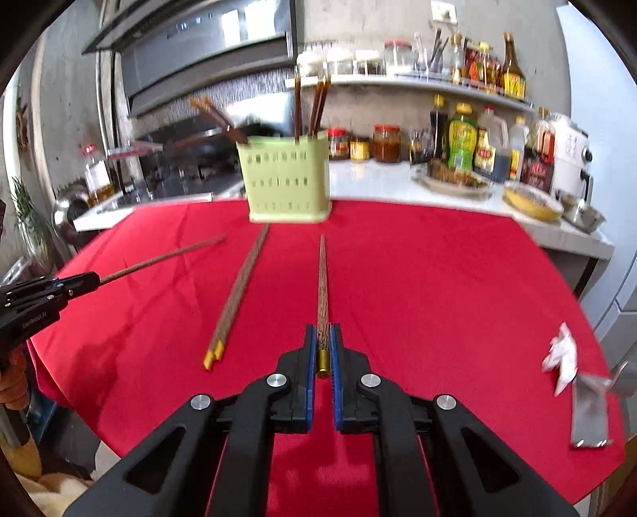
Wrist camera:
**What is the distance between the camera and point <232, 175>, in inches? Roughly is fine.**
approx. 27in

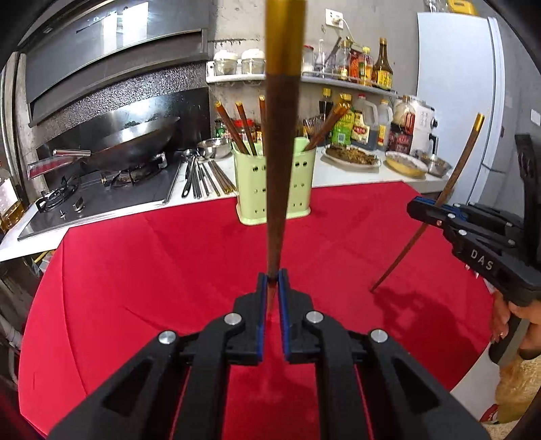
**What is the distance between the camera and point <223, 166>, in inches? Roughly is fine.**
approx. 25in

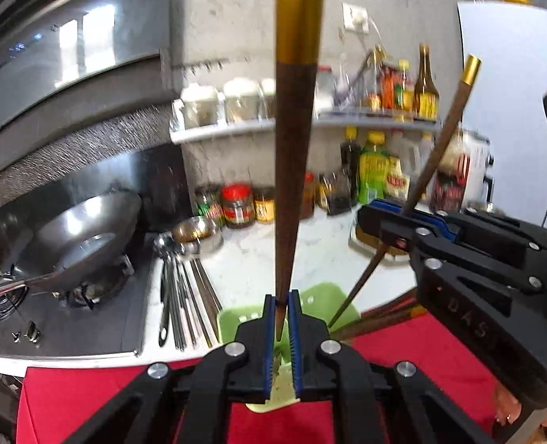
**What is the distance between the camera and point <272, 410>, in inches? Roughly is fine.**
approx. 10in

